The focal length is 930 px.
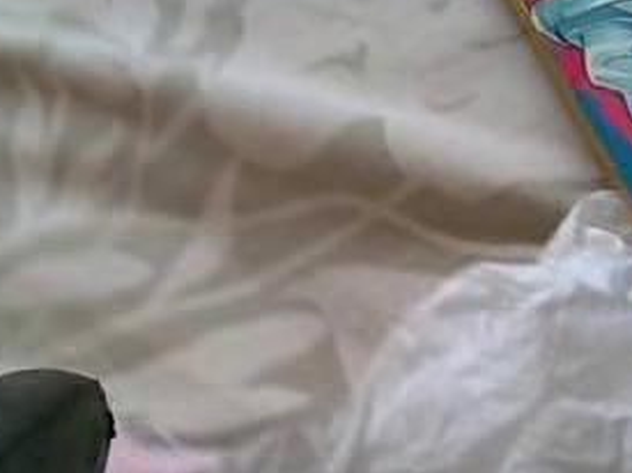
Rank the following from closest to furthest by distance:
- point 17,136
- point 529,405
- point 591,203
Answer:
point 529,405
point 591,203
point 17,136

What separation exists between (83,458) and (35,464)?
1.9cm

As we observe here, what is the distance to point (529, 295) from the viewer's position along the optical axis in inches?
5.04

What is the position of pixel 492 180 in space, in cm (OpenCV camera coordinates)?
(3.2, -1.0, 16.6)

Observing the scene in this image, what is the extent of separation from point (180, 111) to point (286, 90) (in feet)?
0.093

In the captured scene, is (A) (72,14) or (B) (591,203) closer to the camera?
(B) (591,203)

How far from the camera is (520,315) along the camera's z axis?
0.126 meters

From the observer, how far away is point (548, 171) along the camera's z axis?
16.2 cm

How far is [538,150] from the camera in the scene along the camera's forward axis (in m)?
0.164

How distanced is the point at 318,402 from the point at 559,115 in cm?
6.8

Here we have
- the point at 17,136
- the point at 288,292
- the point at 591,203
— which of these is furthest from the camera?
the point at 17,136

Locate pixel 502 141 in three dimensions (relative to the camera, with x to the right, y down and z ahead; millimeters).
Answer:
(34, -17, 169)

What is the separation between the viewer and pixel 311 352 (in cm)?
17.4

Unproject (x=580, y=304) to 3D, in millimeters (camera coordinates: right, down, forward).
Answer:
(36, 9, 123)

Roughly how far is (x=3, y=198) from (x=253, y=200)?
0.248 ft

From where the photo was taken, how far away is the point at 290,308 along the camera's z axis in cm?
18.0

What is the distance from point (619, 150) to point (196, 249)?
0.091 metres

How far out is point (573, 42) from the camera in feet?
0.539

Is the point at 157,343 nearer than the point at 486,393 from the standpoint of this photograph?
No

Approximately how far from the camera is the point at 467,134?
0.174 meters

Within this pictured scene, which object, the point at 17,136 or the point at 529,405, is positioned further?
the point at 17,136

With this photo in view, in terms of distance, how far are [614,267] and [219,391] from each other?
81 millimetres

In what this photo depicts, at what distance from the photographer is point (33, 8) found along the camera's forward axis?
263mm
